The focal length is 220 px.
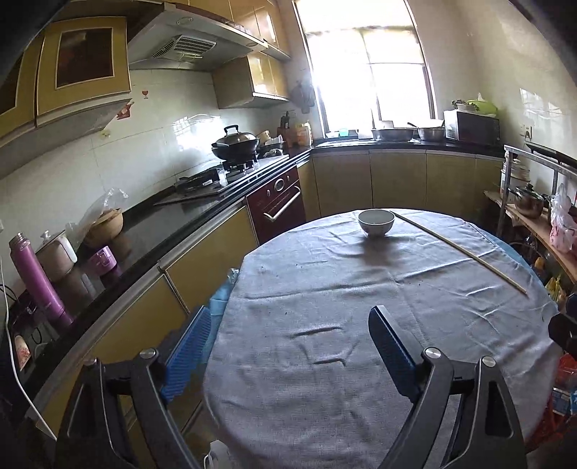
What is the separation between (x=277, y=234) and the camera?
1.03 meters

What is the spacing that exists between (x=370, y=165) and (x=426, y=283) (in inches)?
49.04

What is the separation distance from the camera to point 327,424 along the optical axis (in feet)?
0.76

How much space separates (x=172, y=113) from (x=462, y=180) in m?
1.97

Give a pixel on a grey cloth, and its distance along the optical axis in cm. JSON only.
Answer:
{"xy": [324, 379], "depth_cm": 29.8}

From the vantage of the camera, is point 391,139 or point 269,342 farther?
point 391,139

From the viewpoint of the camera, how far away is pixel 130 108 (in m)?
0.74

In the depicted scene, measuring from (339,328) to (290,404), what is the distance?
165mm

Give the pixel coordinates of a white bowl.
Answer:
(375, 221)

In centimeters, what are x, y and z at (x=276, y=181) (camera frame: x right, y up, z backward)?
(-5.4, 31.5, -101.7)

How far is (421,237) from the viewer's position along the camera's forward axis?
0.57 meters

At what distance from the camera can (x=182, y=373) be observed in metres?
0.07

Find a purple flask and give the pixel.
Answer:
(35, 277)

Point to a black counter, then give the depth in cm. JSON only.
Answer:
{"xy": [152, 231], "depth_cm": 56.8}

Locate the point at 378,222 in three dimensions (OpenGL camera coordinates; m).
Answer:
(0.277, 0.079, -0.640)

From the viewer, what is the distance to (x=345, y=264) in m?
0.55

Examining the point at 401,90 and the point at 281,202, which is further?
the point at 401,90

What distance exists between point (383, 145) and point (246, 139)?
3.059ft

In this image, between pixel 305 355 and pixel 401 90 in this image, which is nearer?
pixel 305 355

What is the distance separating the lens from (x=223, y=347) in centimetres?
38.1

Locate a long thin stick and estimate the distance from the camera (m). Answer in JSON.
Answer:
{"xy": [458, 248], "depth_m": 0.485}

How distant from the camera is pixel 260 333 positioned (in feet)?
1.33
